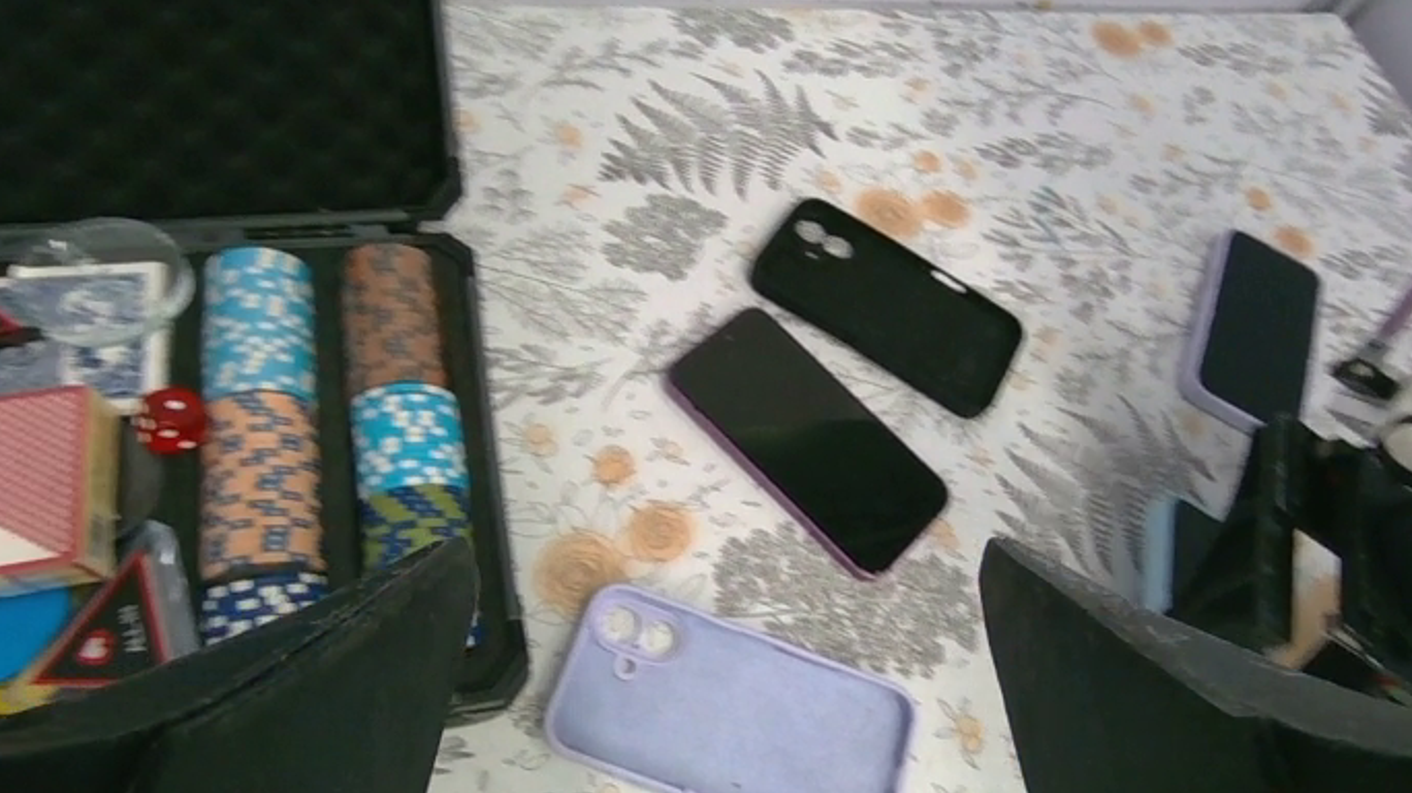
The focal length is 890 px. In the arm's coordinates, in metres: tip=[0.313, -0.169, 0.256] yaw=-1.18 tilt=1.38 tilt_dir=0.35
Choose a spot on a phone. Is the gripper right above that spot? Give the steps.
Phone: at (752, 385)
Spot straight below the gripper: (589, 778)
Error right in the image ≈ 0.066 m
Error up in the image ≈ 0.188 m
Image right, in the arm's axes = (cos(yaw), sin(yaw)) = (cos(-1.18), sin(-1.18)) = (0.381, -0.925)
Image up, in the arm's axes = (-sin(yaw), cos(yaw)) = (0.925, 0.381)
Move = error right × image right + error up × image up = 0.066 × (0.381, -0.925) + 0.188 × (0.925, 0.381) = (0.199, 0.011) m
Goal = tip + move = (0.313, -0.169) + (0.199, 0.011) = (0.512, -0.158) m
Length of the move = √(0.199² + 0.011²) = 0.199 m
Lined up (within 0.02 m)? 0.199 ≥ 0.02, so no
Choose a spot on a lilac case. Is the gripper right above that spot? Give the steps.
Lilac case: at (696, 707)
Spot straight below the gripper: (589, 778)
Error right in the image ≈ 0.042 m
Error up in the image ≈ 0.029 m
Image right, in the arm's axes = (cos(yaw), sin(yaw)) = (cos(-1.18), sin(-1.18)) = (0.381, -0.925)
Image up, in the arm's axes = (-sin(yaw), cos(yaw)) = (0.925, 0.381)
Move = error right × image right + error up × image up = 0.042 × (0.381, -0.925) + 0.029 × (0.925, 0.381) = (0.043, -0.028) m
Goal = tip + move = (0.313, -0.169) + (0.043, -0.028) = (0.356, -0.197) m
Length of the move = √(0.043² + (-0.028)²) = 0.051 m
Lined up (within 0.02 m)? 0.051 ≥ 0.02, so no
